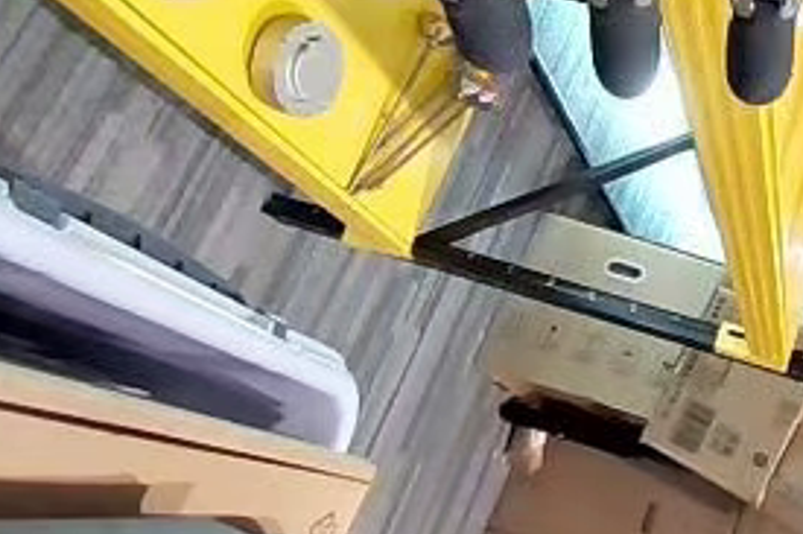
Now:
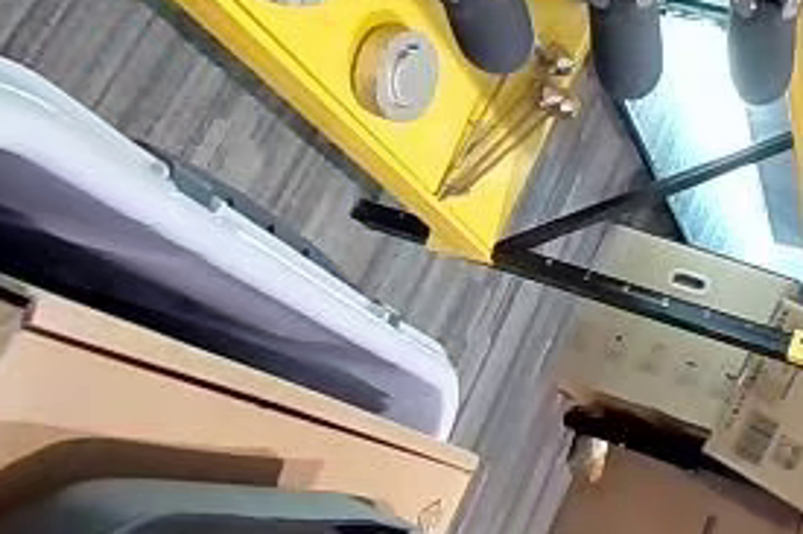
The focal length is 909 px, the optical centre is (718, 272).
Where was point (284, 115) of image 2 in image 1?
[182, 108]
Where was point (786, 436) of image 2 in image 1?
[724, 423]
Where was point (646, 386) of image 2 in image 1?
[583, 377]
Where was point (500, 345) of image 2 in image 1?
[429, 339]
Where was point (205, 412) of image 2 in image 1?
[51, 443]
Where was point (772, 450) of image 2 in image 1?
[709, 438]
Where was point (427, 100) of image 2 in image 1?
[332, 94]
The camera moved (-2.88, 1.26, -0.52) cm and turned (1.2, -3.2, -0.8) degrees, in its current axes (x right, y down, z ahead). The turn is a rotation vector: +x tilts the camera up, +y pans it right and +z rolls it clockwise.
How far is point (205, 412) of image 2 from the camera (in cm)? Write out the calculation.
Same point in image 1: (51, 443)
Lens distortion: small
Without the rotation = (51, 443) rotated by (-1.2, 3.2, 0.8) degrees = (121, 447)
Shift in x = 121 − 205 = -84 px
Pixels from centre = 121 − 718 = -597 px
Depth = (focal length × move right − pixels from centre × move ahead) ÷ shift = (909 × (-2.88) − (-597) × (-0.52)) ÷ (-84) = (-2617.92 − 310.44) ÷ (-84) = -2928.36 ÷ (-84) = 34.9 cm
